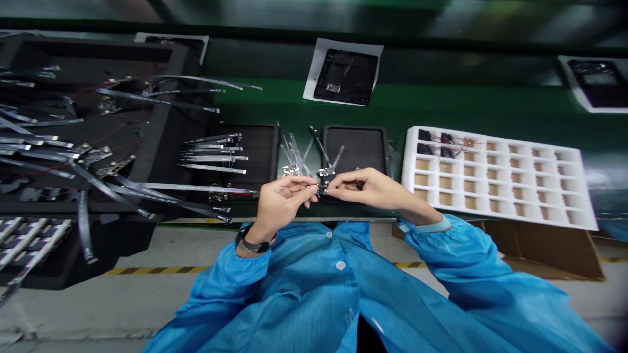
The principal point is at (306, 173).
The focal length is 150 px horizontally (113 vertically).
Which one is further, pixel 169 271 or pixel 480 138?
pixel 169 271

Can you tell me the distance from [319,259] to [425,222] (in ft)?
0.76

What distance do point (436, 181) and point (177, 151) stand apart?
49.7 centimetres

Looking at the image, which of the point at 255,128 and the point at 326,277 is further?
the point at 255,128

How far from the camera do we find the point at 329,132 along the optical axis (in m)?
0.38

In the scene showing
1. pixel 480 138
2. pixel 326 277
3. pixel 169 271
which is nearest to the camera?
pixel 326 277

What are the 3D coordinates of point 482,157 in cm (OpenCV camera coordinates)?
(42.3, -5.1, 36.6)

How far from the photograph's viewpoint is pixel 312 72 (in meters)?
0.44

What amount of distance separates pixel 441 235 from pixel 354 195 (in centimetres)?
15.8

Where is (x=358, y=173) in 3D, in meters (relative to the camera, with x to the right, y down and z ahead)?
(0.079, 0.001, 0.232)

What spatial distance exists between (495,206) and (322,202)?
421 mm

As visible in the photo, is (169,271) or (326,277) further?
(169,271)

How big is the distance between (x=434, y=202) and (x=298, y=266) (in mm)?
346

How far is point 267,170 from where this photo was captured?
1.170 ft

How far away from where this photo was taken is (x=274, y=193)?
0.765ft

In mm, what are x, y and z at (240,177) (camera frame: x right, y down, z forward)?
(-149, 12, 341)

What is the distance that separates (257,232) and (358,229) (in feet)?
1.28

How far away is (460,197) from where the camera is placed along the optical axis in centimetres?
34.3

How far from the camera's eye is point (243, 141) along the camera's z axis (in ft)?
1.20

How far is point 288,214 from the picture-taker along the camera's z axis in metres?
0.23

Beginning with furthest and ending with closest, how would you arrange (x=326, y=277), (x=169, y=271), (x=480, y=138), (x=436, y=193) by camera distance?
(x=169, y=271) → (x=480, y=138) → (x=436, y=193) → (x=326, y=277)

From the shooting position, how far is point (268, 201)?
22.8 cm

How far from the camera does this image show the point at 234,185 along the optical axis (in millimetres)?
339
